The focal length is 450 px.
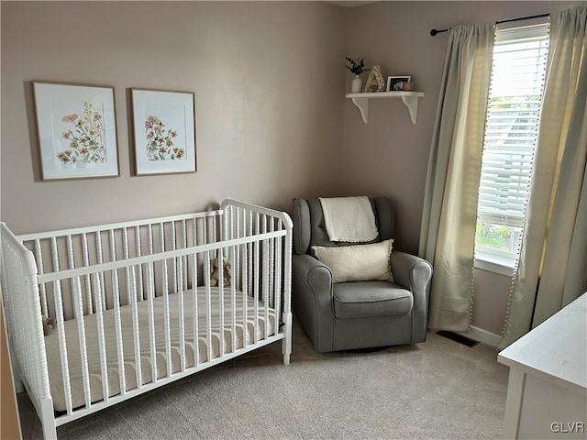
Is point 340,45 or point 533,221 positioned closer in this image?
point 533,221

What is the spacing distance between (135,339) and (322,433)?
3.38 ft

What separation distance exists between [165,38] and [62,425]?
7.40 feet

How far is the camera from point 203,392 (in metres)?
2.55

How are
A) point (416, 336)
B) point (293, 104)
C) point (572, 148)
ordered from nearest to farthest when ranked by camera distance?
point (572, 148) < point (416, 336) < point (293, 104)

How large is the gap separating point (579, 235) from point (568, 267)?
0.19 m

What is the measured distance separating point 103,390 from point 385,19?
316cm

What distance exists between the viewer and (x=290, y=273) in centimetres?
275

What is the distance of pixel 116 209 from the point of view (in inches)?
109

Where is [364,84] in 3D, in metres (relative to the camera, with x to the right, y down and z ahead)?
(0.59, -1.12, 3.73)

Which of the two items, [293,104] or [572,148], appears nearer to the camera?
[572,148]

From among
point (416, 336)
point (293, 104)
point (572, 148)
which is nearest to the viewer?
point (572, 148)

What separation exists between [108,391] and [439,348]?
6.93ft

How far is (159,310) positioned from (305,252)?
1117mm

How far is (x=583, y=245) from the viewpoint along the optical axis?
251 cm

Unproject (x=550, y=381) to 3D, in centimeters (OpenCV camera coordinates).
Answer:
(67, 42, 116)

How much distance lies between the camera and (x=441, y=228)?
10.4 feet

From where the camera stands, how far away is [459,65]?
2990 mm

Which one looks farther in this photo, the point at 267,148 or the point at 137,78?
the point at 267,148

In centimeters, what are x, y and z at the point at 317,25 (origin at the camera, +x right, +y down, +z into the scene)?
(19, -154, 355)

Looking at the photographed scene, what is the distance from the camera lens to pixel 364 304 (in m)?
2.82

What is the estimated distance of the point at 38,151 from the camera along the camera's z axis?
243 centimetres

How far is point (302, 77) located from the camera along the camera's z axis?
354cm
